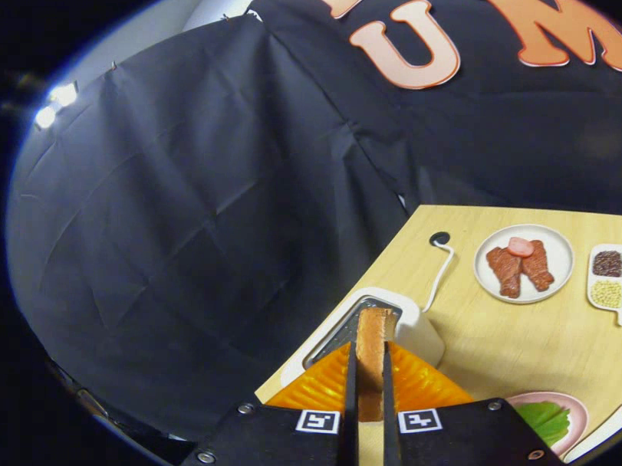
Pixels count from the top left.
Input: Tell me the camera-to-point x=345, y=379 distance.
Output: 10 centimeters
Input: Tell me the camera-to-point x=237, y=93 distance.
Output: 79 centimeters
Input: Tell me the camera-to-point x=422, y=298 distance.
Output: 45 centimeters
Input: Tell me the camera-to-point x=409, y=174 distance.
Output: 95 centimeters
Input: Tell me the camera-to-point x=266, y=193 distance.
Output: 88 centimeters
